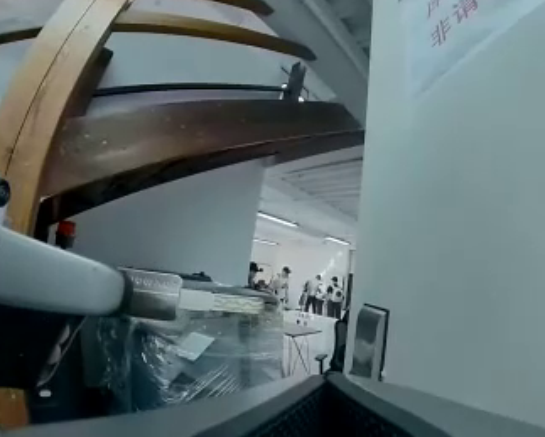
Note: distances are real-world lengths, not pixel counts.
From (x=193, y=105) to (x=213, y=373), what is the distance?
0.980 metres

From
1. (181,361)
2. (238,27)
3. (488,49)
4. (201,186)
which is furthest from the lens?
(201,186)

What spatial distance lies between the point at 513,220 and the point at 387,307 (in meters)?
0.224

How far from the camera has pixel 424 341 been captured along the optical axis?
0.760 ft

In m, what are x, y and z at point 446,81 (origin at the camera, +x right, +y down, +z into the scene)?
(0.219, -0.192, 0.274)

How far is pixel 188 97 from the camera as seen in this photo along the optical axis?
238.9 cm

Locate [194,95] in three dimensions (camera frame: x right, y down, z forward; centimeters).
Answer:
(-77.3, -119.0, 243.3)

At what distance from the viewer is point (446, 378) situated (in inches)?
7.12

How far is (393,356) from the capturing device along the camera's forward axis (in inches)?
11.04

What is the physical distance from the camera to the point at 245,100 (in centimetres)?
110.0

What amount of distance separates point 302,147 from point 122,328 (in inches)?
89.54

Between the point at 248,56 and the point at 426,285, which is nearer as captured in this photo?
the point at 426,285

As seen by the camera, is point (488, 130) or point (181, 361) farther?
point (181, 361)

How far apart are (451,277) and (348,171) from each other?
2.879m

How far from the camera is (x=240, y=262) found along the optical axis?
8.580ft

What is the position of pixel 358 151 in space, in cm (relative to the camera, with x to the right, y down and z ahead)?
(77.6, -64.5, 226.6)

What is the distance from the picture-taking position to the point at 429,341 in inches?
8.76

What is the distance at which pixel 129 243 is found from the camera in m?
1.896

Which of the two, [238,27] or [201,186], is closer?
[238,27]

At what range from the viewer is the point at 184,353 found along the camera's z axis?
810 mm

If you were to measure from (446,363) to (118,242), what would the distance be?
2124mm

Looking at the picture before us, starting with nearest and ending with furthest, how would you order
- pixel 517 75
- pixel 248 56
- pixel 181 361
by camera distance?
1. pixel 517 75
2. pixel 181 361
3. pixel 248 56

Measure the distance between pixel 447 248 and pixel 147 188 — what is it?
212.7 centimetres
